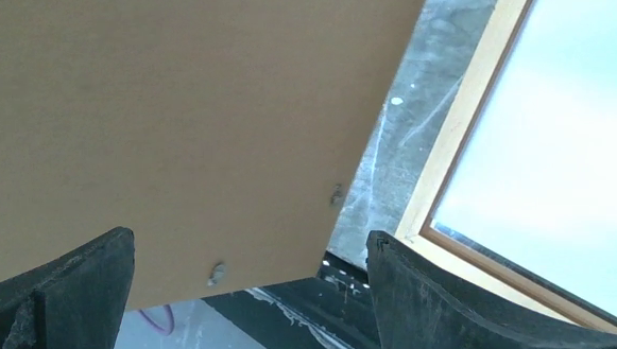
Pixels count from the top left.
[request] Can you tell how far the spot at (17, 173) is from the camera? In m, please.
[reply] 0.19 meters
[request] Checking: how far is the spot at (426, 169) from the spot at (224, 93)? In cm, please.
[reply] 15 centimeters
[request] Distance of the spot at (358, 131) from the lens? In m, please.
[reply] 0.33 meters
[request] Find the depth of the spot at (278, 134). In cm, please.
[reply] 28 centimeters
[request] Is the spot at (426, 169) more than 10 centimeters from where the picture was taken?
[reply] yes
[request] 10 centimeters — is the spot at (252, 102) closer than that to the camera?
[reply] no
